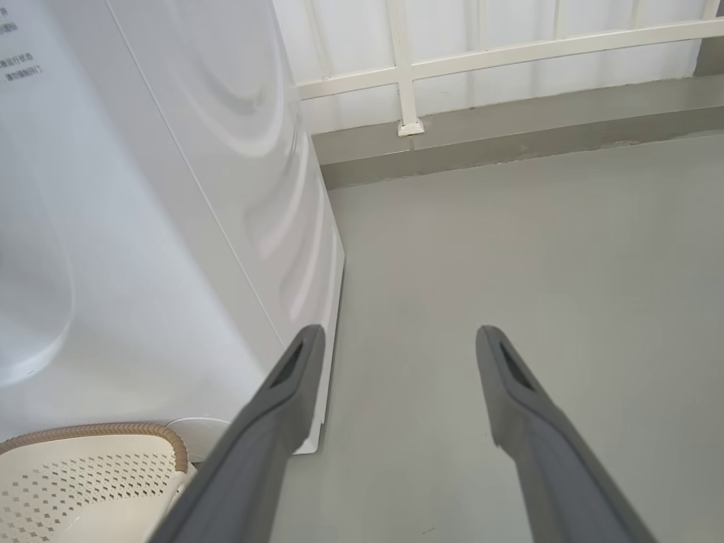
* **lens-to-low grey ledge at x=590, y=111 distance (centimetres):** 101.4
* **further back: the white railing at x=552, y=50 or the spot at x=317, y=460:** white railing at x=552, y=50
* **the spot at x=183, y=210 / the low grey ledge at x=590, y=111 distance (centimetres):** 111.3
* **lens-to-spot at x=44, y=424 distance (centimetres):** 42.5
